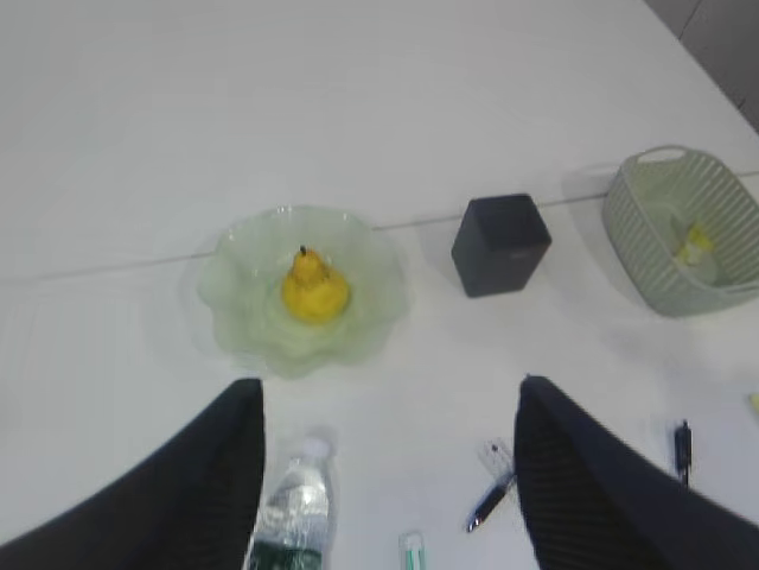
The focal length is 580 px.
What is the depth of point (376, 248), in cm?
67.2
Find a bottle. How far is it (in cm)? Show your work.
Location: (291, 534)
Edges: (267, 500), (329, 515)
Size in pixels = √((329 - 267)² + (515 - 500)²) = 64 px
True size ≈ 5.8 cm
Distance from the camera = focal length × true size / size in pixels = 580 × 5.8 / 64 = 52.6 cm
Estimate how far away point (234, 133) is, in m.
0.812
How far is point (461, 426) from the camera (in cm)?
60.7
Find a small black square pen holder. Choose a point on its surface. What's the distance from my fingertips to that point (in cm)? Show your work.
Where the fingertips would meet: pixel (391, 418), depth ≈ 12.0 cm
Small black square pen holder: pixel (502, 242), depth ≈ 62.1 cm
Forward = object depth - fingertip depth = 62.1 - 12.0 = 50.1 cm
Right of the fingertips ≈ 12.7 cm
Down from the fingertips ≈ -5.5 cm
Distance = √(forward² + right² + down²) = √(50.1² + 12.7² + (-5.5)²) = 52.0 cm
